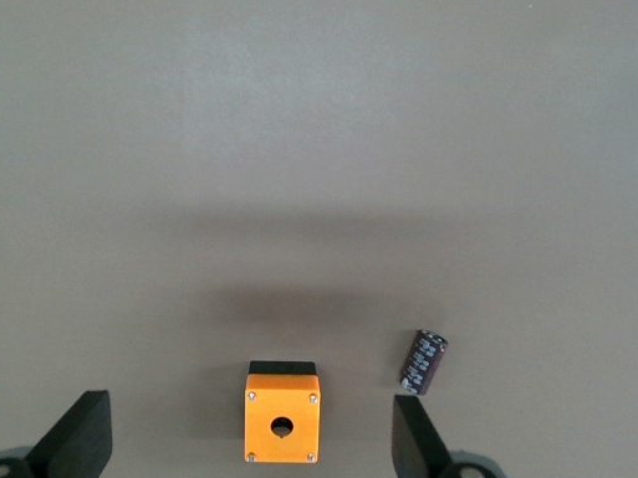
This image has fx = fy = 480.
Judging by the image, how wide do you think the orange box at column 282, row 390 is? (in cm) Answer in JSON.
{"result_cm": 7.0}

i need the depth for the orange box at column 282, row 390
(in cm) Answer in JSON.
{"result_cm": 45.8}

